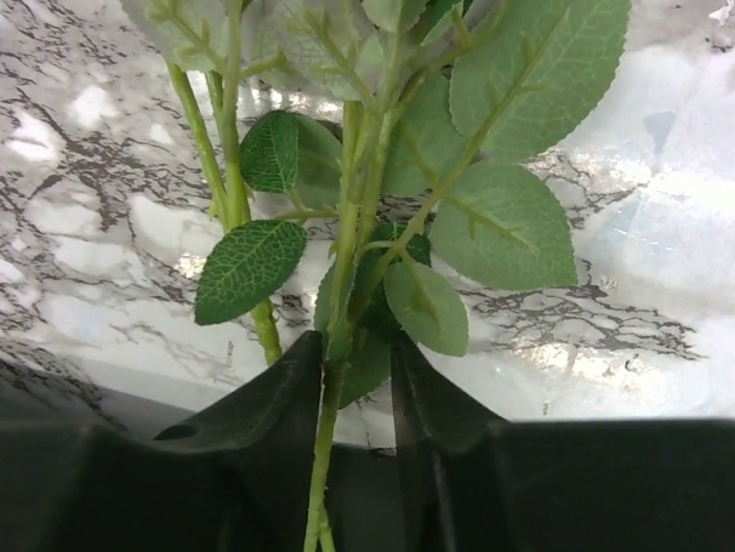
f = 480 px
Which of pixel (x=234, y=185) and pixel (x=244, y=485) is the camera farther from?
pixel (x=234, y=185)
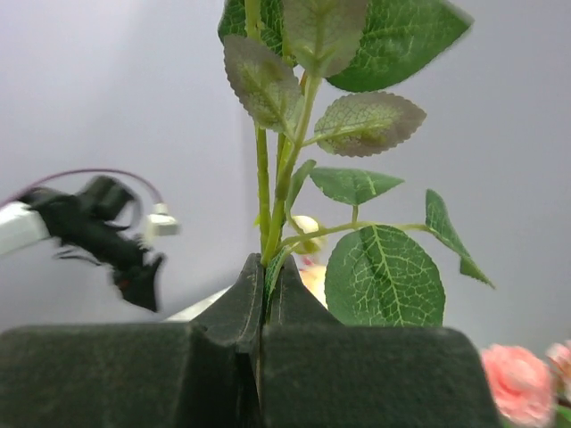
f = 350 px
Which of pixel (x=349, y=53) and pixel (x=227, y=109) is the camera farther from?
pixel (x=227, y=109)
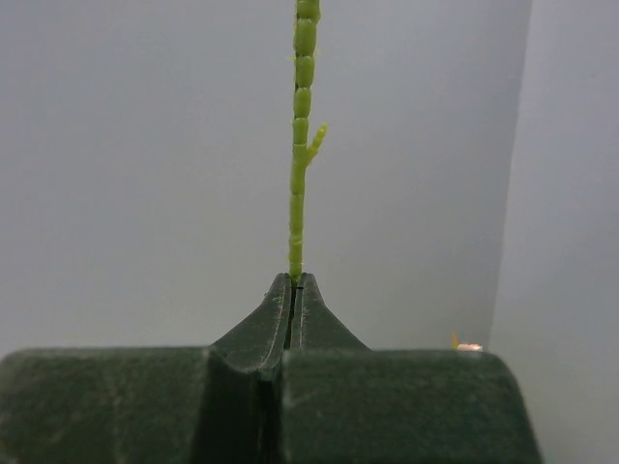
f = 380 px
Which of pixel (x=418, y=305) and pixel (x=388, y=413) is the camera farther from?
pixel (x=418, y=305)
